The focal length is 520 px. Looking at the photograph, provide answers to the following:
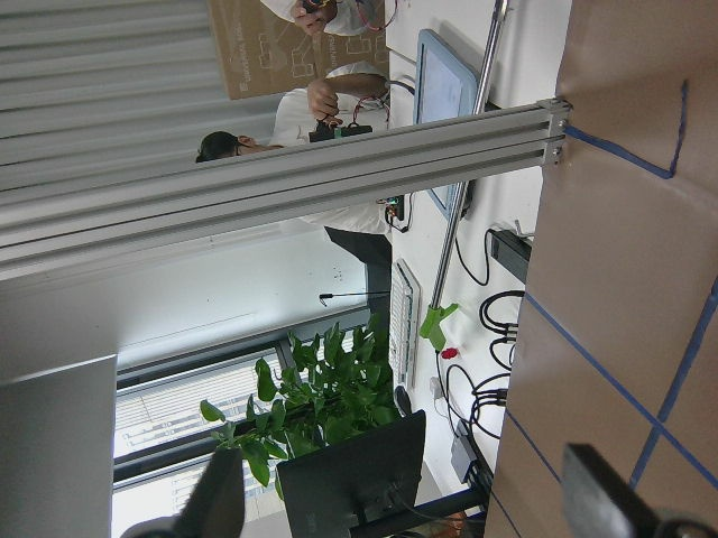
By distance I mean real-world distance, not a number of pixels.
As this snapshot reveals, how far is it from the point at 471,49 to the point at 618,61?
402 mm

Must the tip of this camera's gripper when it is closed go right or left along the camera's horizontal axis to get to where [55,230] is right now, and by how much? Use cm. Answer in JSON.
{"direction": "left", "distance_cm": 26.3}

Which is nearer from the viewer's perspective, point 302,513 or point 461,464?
point 302,513

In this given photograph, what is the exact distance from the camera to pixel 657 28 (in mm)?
423

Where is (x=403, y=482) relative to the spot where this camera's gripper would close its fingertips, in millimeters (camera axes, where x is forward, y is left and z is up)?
(1024, -83, -427)

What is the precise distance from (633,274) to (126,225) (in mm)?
475

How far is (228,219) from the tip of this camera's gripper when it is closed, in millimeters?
358

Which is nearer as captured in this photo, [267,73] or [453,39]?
[453,39]

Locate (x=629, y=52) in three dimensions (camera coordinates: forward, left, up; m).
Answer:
(0.455, -0.235, 0.190)

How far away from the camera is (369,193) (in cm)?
51.1

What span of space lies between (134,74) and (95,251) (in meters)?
2.948

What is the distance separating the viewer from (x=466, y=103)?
2.694 feet

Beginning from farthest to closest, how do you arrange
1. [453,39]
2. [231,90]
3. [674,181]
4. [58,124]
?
[58,124] > [231,90] > [453,39] > [674,181]

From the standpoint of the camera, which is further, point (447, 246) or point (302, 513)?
point (302, 513)

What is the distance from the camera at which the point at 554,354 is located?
2.224 ft

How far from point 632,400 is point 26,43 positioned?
3.289 meters

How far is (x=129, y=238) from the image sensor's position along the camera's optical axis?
453 mm

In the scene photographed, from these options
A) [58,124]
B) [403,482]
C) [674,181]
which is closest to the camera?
[674,181]

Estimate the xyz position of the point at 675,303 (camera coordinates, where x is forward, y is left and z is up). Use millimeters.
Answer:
(472, -285, -31)

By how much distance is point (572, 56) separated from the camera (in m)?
0.519

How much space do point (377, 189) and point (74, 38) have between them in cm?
300.2

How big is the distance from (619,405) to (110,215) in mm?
554

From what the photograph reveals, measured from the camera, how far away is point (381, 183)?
0.510 meters

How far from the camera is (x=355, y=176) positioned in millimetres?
496

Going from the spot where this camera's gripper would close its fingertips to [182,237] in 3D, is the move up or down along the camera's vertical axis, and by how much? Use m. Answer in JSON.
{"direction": "up", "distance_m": 0.086}

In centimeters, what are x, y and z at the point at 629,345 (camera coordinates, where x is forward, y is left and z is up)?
(54.2, -27.9, -8.0)

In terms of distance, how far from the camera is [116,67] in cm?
292.3
